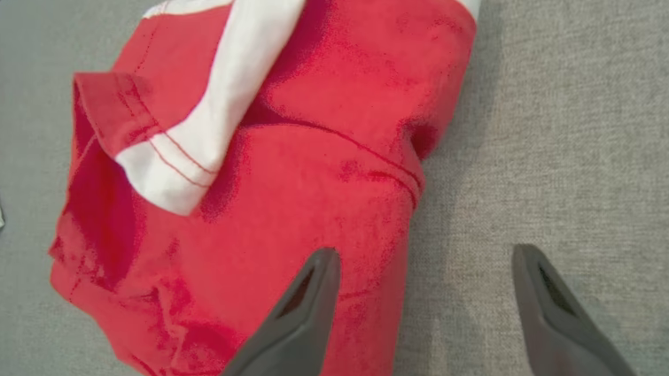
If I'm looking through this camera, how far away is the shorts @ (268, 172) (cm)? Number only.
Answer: 15.0
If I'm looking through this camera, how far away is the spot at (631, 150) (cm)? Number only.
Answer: 12.0
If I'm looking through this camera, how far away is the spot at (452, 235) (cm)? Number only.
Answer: 14.7
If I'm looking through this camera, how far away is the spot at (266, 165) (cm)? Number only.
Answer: 15.1
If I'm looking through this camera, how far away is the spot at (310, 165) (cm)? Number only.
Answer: 14.4
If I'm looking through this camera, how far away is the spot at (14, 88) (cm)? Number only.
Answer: 40.5
